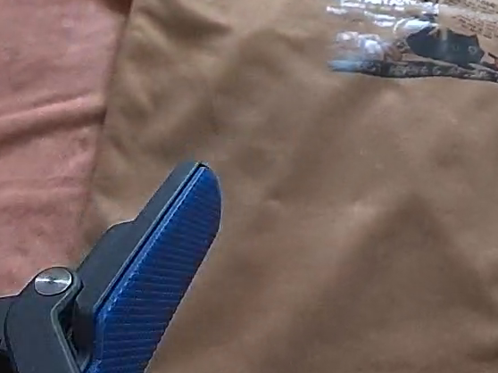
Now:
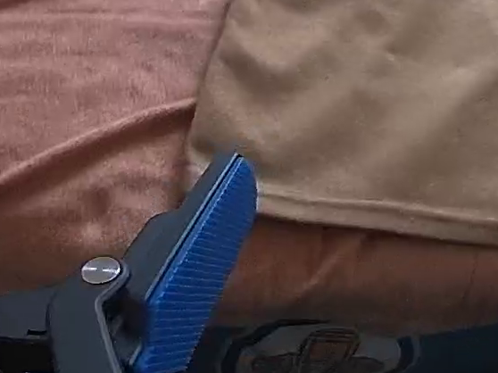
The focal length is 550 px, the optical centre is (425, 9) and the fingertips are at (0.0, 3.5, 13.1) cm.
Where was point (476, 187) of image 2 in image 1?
[371, 349]
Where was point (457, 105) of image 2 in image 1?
[352, 252]
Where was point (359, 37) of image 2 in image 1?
[238, 185]
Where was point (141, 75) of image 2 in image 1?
[16, 260]
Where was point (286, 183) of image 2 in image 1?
out of view
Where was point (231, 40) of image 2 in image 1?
[95, 215]
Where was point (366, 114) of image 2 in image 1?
[246, 281]
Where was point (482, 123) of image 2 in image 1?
[381, 270]
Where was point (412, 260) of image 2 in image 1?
out of view
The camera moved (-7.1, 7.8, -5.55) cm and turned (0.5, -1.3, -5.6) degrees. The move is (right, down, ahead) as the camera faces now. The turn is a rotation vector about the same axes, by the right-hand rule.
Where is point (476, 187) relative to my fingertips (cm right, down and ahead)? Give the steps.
Match in image 1: (371, 349)
Lens distortion: too large to triangulate
Estimated depth ≈ 31.1 cm
Right of the camera ≈ 3.0 cm
Down from the camera ≈ 10.5 cm
From the fingertips = (right, down, depth) - fingertips = (3.0, 10.5, 31.1) - (0.0, 3.5, 13.1) = (3.0, 7.0, 18.0) cm
Between the fingers? no
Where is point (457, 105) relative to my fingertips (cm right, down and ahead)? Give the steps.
Match in image 1: (352, 252)
Lens distortion: too large to triangulate
Estimated depth ≈ 35.3 cm
Right of the camera = (x - centre x) * depth / focal length = (457 - 425) * 35.3 / 550 = 2.1 cm
Down from the camera = (y - centre y) * depth / focal length = (105 - 9) * 35.3 / 550 = 6.2 cm
From the fingertips = (right, down, depth) - fingertips = (2.1, 6.2, 35.3) - (0.0, 3.5, 13.1) = (2.1, 2.7, 22.2) cm
Between the fingers? no
